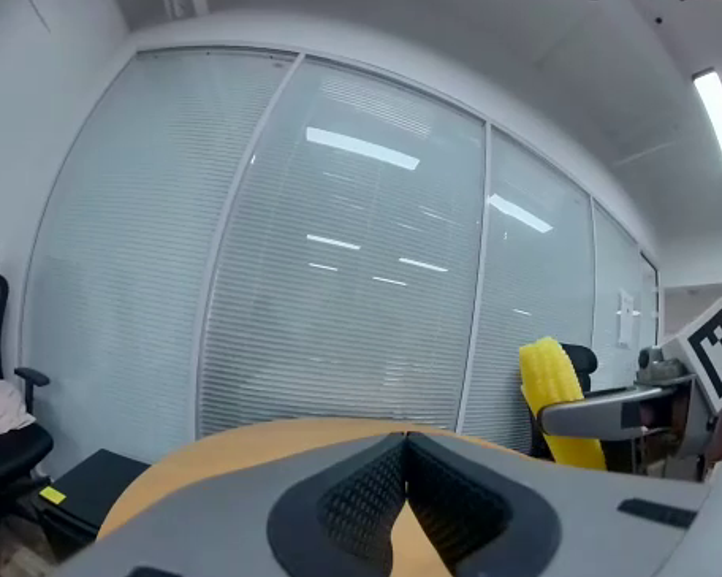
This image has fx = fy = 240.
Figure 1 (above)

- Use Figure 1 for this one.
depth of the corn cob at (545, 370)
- Roughly 148 millimeters.
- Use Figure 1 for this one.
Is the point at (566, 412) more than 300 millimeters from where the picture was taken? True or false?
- False.
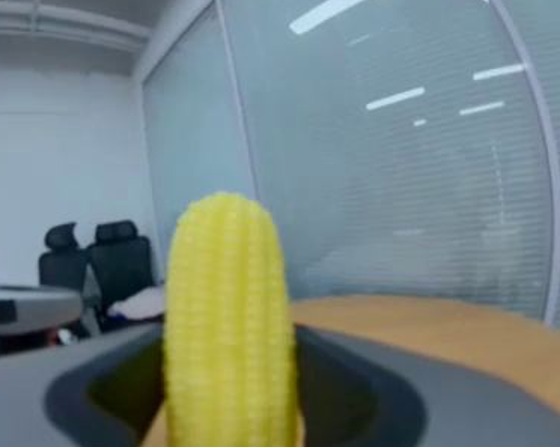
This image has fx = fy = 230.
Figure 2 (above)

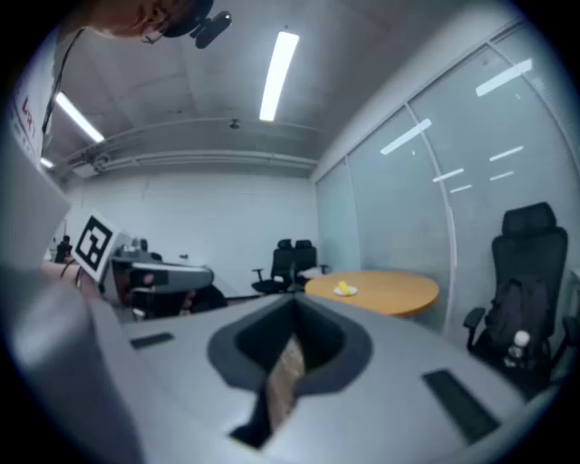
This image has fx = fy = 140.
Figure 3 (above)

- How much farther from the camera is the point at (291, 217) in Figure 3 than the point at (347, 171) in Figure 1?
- 1973 millimeters.
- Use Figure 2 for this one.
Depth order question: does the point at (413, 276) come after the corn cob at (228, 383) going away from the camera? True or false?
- True.
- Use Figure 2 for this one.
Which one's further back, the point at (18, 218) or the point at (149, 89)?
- The point at (149, 89).
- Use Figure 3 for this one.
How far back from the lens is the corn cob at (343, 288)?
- Roughly 823 millimeters.
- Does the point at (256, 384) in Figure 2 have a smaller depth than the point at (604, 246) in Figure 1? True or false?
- True.
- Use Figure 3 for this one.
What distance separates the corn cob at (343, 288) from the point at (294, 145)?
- Roughly 3282 millimeters.
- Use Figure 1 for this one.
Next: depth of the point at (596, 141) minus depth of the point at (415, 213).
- Roughly 536 millimeters.
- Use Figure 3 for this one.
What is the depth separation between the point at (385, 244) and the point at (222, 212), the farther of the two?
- Roughly 1260 millimeters.
